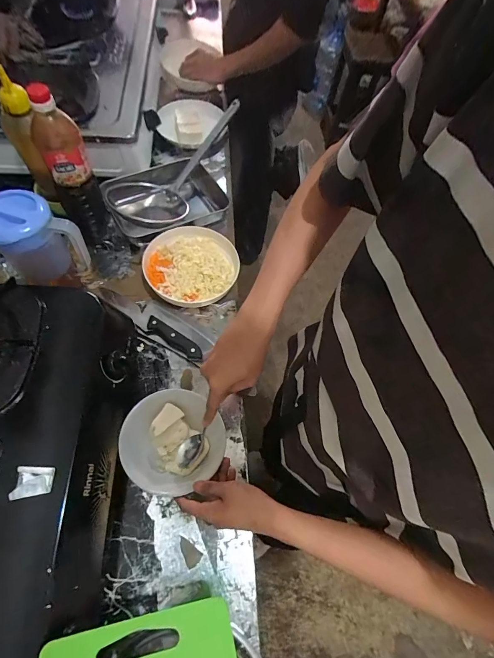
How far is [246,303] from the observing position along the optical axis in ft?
1.34

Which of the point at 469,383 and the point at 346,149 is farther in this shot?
the point at 346,149

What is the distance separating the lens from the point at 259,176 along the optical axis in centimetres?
140.5

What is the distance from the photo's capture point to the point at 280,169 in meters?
1.44

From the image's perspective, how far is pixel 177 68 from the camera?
105.9 centimetres

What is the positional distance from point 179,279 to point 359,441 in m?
0.44

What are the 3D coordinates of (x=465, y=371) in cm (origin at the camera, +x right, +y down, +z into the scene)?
(15.4, 3.2, 23.4)

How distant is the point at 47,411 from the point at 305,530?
1.529 feet

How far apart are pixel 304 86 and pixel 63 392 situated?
3.937 ft

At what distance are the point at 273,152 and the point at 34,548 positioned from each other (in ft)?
4.68

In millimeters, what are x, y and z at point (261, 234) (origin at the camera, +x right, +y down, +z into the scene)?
(69, -479, 1731)

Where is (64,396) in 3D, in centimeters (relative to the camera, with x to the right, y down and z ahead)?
(-33.1, 12.3, 54.7)

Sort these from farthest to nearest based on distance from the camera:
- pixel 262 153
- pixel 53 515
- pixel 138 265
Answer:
pixel 262 153
pixel 138 265
pixel 53 515

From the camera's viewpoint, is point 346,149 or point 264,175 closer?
point 346,149

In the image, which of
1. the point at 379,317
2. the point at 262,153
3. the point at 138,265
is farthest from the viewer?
the point at 262,153

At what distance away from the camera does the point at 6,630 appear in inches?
15.22

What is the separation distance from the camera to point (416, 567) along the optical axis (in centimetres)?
29.3

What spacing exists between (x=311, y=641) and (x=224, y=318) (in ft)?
3.88

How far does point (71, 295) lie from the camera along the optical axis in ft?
1.68

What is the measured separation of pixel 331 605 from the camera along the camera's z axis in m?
1.06

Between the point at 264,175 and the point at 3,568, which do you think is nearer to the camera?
the point at 3,568

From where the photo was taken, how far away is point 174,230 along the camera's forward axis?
2.252 ft

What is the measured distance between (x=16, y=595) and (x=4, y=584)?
2.5 centimetres
